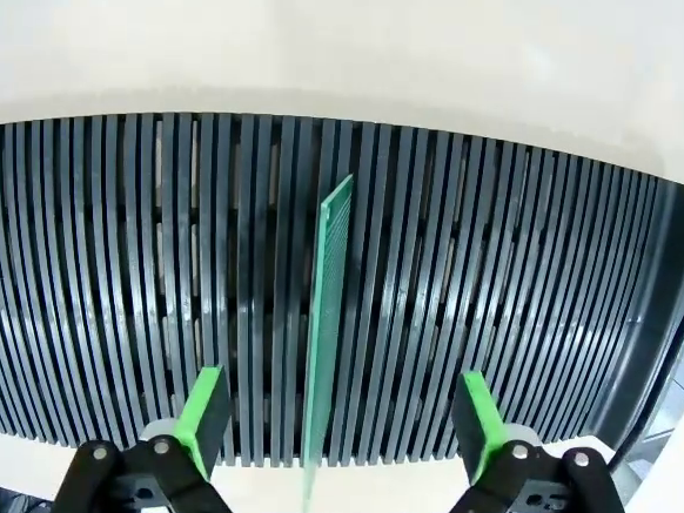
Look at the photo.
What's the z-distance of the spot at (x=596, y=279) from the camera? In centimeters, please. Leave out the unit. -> 20.0
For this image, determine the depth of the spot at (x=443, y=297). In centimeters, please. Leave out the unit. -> 19.5
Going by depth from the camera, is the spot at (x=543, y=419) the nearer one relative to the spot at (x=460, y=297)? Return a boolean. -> False
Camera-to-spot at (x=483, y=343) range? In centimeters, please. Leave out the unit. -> 20.2
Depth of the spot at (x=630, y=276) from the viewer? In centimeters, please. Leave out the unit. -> 20.4
